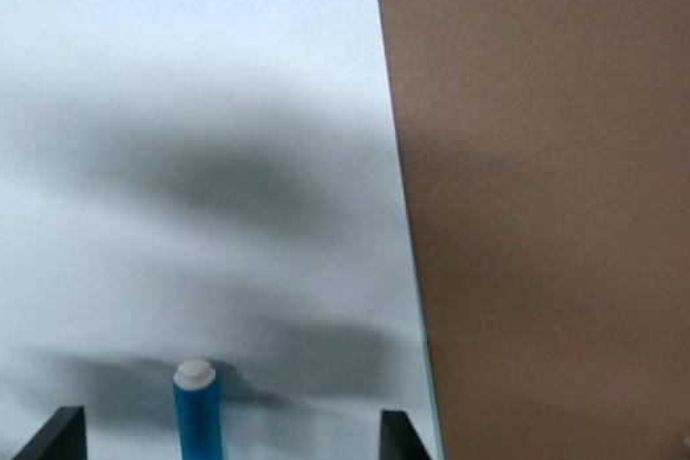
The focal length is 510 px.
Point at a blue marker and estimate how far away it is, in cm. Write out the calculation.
Pixel: (196, 383)
Endpoints: (183, 458), (223, 455)
Span in pixels = sqrt((223 - 183)**2 + (458 - 455)**2) = 40 px
Physical span ~ 1.4 cm
Depth = focal length * physical span / span in pixels = 510 * 1.4 / 40 = 17.9 cm
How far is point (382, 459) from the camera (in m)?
0.14
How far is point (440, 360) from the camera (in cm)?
19.2
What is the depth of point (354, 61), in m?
0.17
